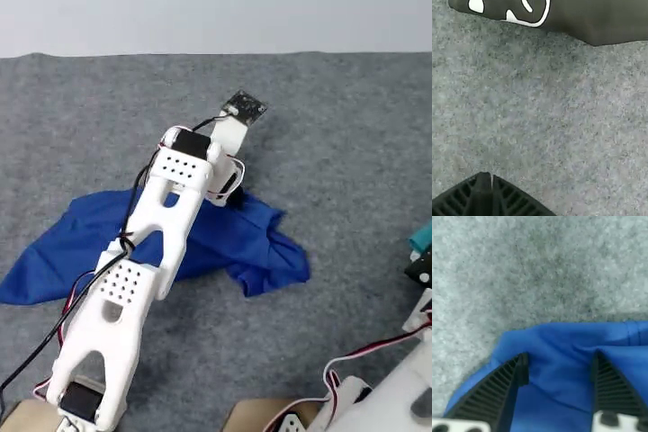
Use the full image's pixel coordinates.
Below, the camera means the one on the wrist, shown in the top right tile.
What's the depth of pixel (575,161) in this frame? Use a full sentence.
From where the picture was taken, pixel (575,161) is about 25.2 centimeters away.
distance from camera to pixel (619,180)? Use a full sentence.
From where the picture was taken, pixel (619,180) is about 25.6 centimeters away.
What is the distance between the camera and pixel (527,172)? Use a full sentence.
Pixel (527,172) sits 24.6 centimeters from the camera.
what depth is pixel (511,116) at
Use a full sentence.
In camera coordinates, pixel (511,116) has a depth of 24.5 centimeters.
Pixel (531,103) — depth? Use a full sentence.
The range from the camera to pixel (531,103) is 24.7 centimeters.
